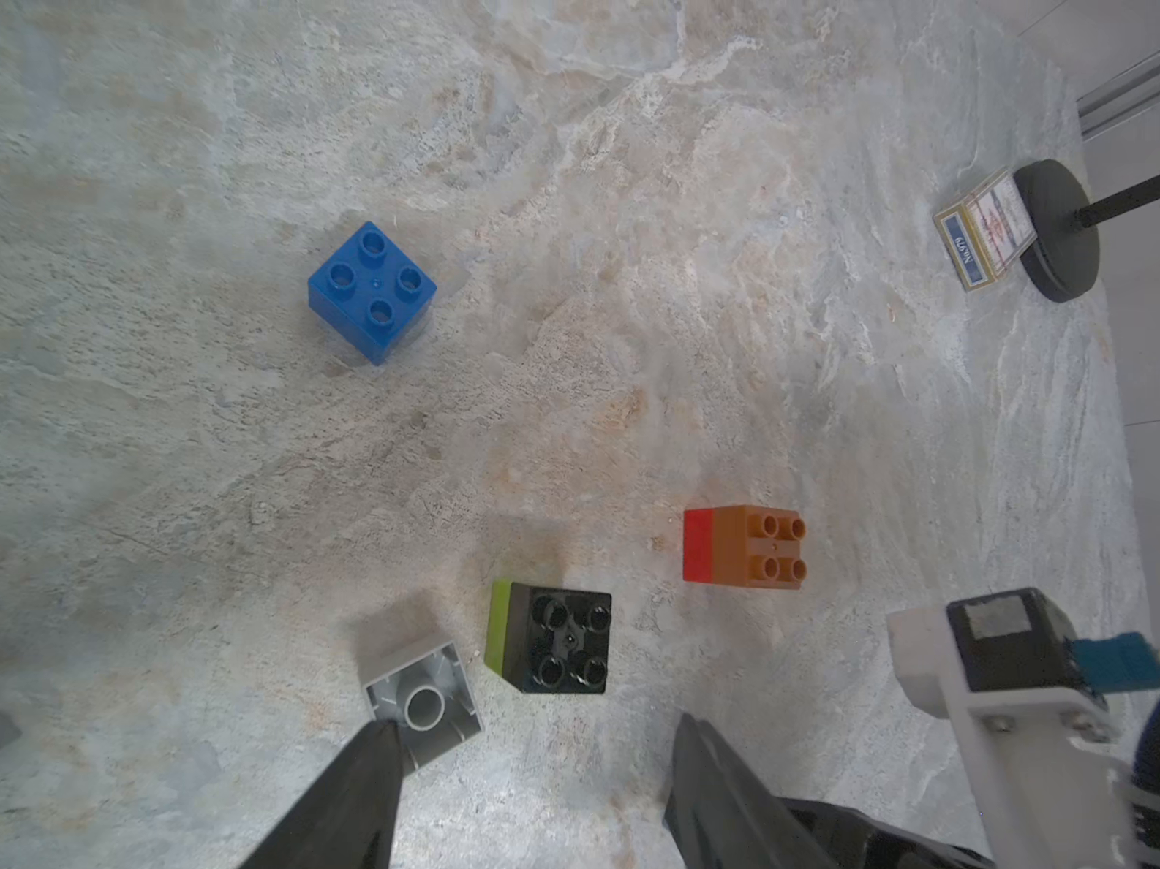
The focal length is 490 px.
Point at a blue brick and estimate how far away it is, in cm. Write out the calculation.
Position in the image: (371, 293)
Edges: (336, 331), (406, 255)
Size in the image = sqrt((406 - 336)^2 + (331 - 255)^2) = 103 px
True size: about 3.4 cm
Distance from the camera = focal length * true size / size in the image = 490 * 3.4 / 103 = 16.2 cm
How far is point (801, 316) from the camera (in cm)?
28.1
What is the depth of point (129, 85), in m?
0.159
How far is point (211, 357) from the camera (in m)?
0.159
